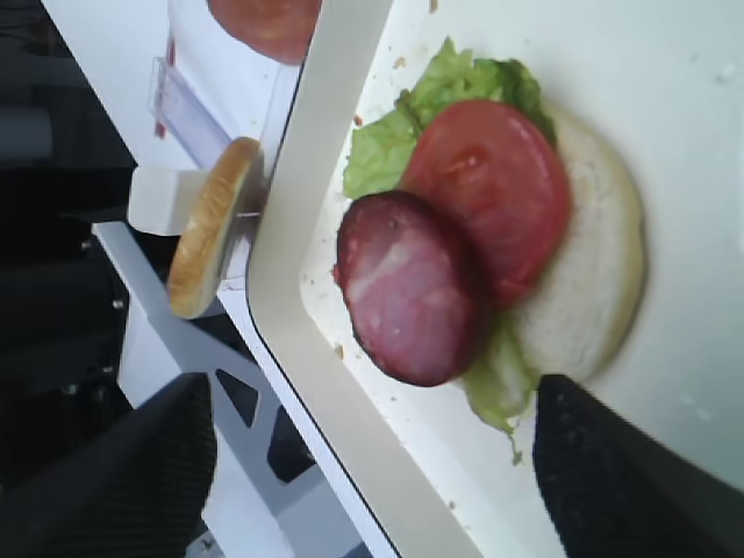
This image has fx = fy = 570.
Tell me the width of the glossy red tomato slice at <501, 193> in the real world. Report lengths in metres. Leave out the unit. 0.031
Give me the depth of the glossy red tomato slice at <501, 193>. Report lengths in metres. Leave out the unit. 0.149
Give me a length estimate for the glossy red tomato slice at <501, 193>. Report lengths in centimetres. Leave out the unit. 4.9
